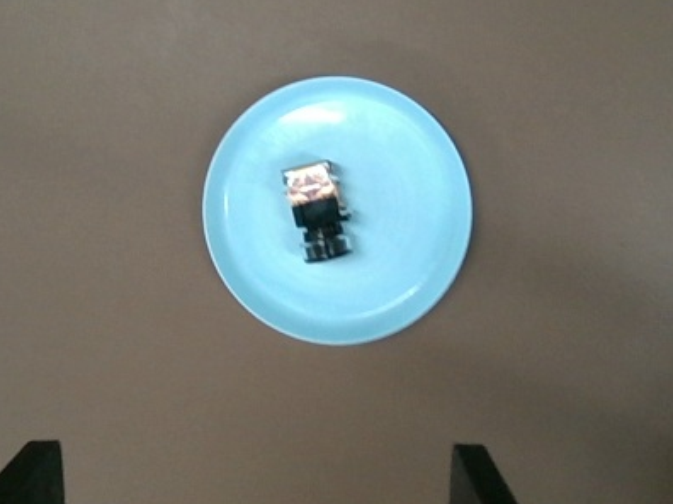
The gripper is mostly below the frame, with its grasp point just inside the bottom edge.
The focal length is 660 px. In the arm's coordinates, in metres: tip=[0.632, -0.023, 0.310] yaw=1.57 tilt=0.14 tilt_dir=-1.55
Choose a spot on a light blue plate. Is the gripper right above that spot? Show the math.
Light blue plate: pixel (400, 168)
Going straight down, the gripper lands at: (345, 278)
Error right in the picture ≈ 0.039 m
Error up in the picture ≈ 0.077 m
Picture right, in the arm's axes = (cos(yaw), sin(yaw)) = (cos(1.57), sin(1.57)) = (0.001, 1.000)
Picture up, in the arm's axes = (-sin(yaw), cos(yaw)) = (-1.000, 0.001)
Move = error right · picture right + error up · picture up = 0.039 · (0.001, 1.000) + 0.077 · (-1.000, 0.001) = (-0.077, 0.039) m
Target = tip + move = (0.632, -0.023) + (-0.077, 0.039) = (0.555, 0.016) m
Length of the move = √((-0.077)² + 0.039²) = 0.086 m
Lined up (within 0.02 m)? 0.086 ≥ 0.02, so no
